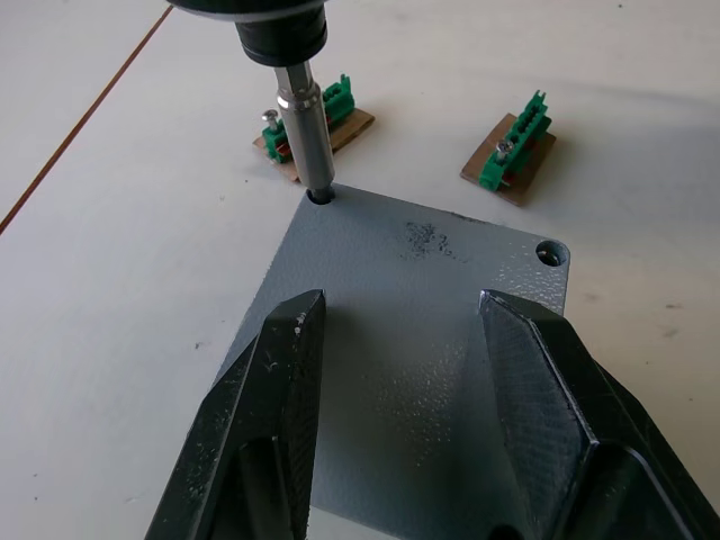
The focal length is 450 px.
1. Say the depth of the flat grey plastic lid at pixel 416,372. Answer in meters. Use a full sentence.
The camera is separated from the flat grey plastic lid at pixel 416,372 by 0.09 m.
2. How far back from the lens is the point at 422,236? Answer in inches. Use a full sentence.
The depth of the point at 422,236 is 4 in.
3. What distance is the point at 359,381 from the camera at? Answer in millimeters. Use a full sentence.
The point at 359,381 is at a depth of 89 mm.
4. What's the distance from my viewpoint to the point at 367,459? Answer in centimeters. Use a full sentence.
The distance between the lens and the point at 367,459 is 8 cm.
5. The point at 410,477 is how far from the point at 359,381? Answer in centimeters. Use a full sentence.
In the real scene, the point at 359,381 and the point at 410,477 are separated by 2 cm, point to point.
